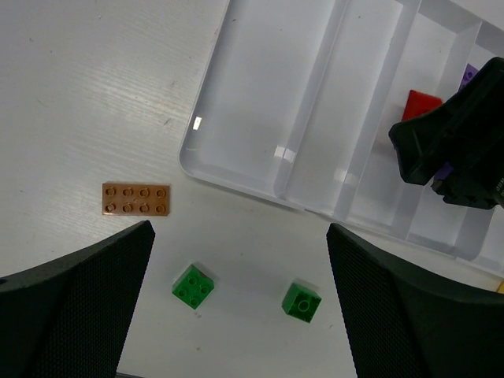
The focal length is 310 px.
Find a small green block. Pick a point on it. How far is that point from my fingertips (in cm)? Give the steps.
Where the fingertips would meet: at (238, 227), depth ≈ 14.9 cm
Small green block: at (193, 287), depth ≈ 31.7 cm
Forward = object depth - fingertip depth = 31.7 - 14.9 = 16.8 cm
Right of the fingertips ≈ -5.3 cm
Down from the fingertips ≈ 8.1 cm
Total distance = sqrt(forward^2 + right^2 + down^2) = sqrt(16.8^2 + (-5.3)^2 + 8.1^2) = 19.4 cm
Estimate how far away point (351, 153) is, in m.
0.355
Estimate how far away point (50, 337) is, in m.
0.076
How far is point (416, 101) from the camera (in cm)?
32.5
